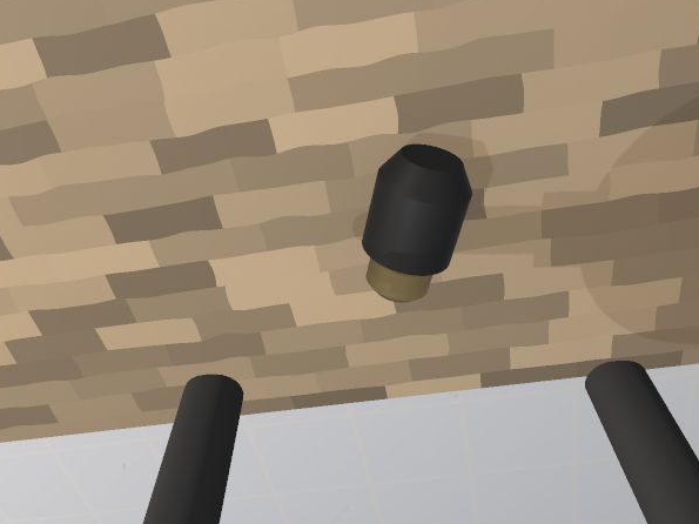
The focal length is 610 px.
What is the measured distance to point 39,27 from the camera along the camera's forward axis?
0.512ft

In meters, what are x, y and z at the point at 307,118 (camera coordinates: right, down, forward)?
(-0.012, -0.039, 0.167)

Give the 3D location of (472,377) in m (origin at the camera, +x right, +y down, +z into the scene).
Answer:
(0.044, 0.041, 0.217)

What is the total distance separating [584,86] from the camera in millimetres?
161

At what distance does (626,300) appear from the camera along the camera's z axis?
19.7 cm

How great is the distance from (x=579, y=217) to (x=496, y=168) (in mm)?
31

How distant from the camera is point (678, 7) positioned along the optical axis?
150mm

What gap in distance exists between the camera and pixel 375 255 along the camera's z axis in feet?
0.54

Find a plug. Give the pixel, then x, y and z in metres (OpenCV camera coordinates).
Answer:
[414,220], at (0.016, -0.011, 0.154)

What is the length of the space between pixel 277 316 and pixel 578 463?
0.14m

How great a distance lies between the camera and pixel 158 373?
0.22 meters

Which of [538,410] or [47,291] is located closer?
[47,291]

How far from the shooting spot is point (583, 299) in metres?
0.20

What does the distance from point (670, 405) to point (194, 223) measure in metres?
0.18

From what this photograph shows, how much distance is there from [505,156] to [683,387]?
11.5 centimetres

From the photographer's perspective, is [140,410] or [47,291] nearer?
[47,291]

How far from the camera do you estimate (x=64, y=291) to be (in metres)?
0.20
